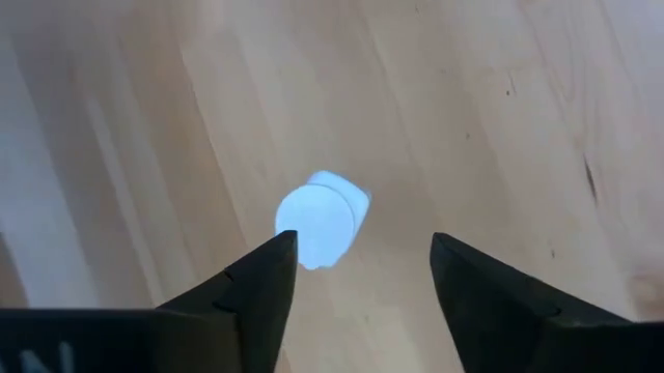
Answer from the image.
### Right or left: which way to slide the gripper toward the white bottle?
left

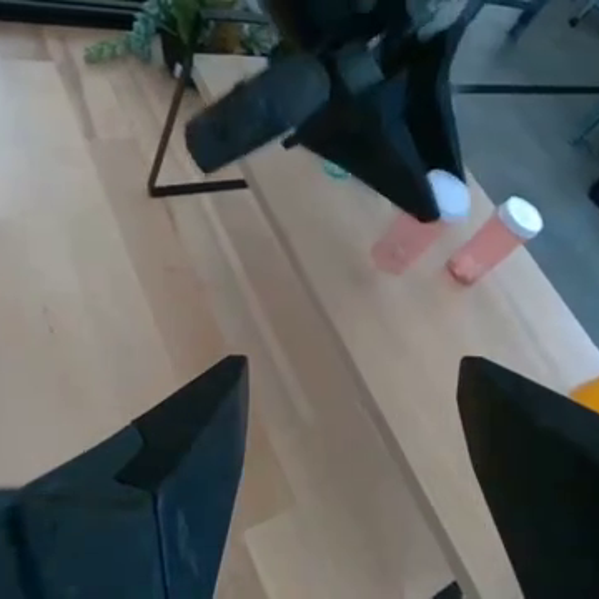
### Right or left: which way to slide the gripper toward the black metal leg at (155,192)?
left

